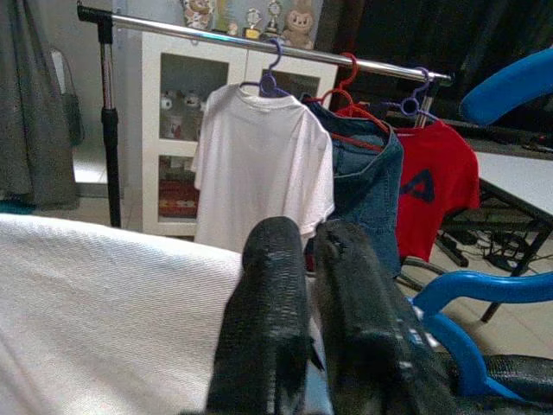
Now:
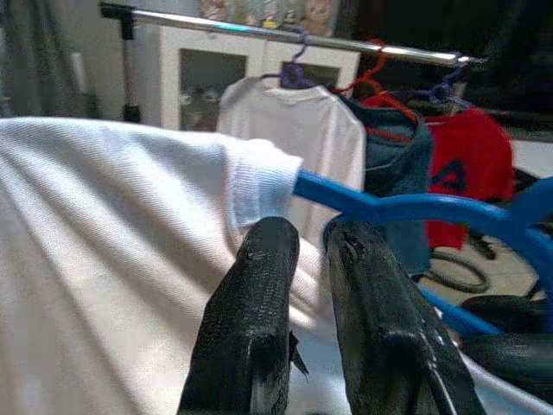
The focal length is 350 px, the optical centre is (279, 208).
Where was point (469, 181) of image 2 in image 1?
[437, 191]
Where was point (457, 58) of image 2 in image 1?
[427, 72]
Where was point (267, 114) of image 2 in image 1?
[244, 121]
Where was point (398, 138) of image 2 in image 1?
[371, 147]
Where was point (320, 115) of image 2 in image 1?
[292, 123]
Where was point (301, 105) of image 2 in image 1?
[275, 113]
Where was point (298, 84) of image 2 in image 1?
[273, 92]
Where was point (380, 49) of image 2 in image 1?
[354, 62]
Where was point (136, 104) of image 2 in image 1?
[115, 106]
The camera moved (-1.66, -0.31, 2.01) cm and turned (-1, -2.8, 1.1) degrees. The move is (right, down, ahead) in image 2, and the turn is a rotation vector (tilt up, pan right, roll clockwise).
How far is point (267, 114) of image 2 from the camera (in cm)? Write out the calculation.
In image 1: (244, 121)
Lens distortion: small
With the camera's turn undone = (244, 121) rotated by (1, 2.8, -1.1) degrees = (259, 115)
Disparity in x = 259 - 267 = -8 px, too small to triangulate
Depth ≈ 75.2 cm
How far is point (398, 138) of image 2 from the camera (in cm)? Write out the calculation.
In image 1: (371, 147)
Lens distortion: small
With the camera's turn undone = (371, 147) rotated by (1, 2.8, -1.1) degrees = (389, 138)
Disparity in x = 389 - 398 = -9 px, too small to triangulate
Depth ≈ 73.9 cm
